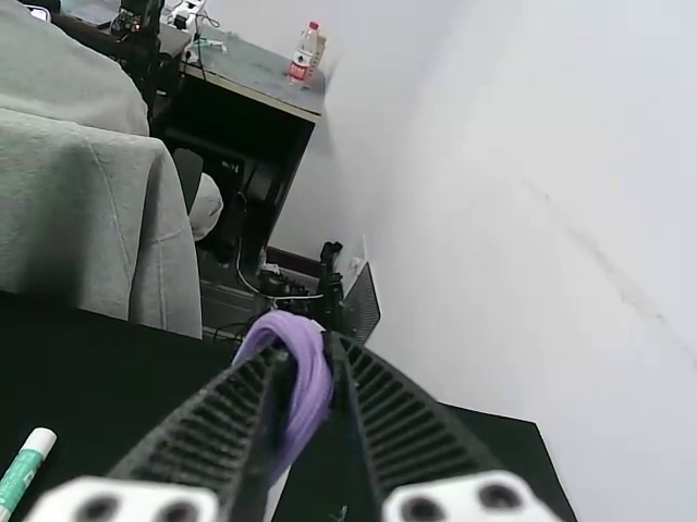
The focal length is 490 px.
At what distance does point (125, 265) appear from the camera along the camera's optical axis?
0.59 m

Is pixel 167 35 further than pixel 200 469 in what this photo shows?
Yes

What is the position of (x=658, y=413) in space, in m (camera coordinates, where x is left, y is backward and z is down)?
(-0.377, -0.584, 0.188)

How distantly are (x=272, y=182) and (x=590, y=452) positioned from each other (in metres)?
1.66

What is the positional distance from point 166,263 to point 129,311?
2.98 inches

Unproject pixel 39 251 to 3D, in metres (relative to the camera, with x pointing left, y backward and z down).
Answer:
(0.334, -0.548, -0.004)

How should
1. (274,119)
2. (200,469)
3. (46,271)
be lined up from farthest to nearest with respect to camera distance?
(274,119), (46,271), (200,469)

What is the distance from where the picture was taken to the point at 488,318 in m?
1.00

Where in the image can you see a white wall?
[523, 163]

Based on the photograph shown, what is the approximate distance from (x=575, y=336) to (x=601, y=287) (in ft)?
0.28

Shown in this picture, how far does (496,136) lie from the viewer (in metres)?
1.19

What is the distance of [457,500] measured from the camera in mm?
76

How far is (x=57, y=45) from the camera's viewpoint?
1.803ft

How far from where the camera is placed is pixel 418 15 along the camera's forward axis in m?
1.90

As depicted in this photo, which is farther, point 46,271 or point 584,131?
point 584,131

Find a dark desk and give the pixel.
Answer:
(251,99)

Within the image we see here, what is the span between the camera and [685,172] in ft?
2.08

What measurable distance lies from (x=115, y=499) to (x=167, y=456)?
0.01 metres

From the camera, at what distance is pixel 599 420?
663 millimetres
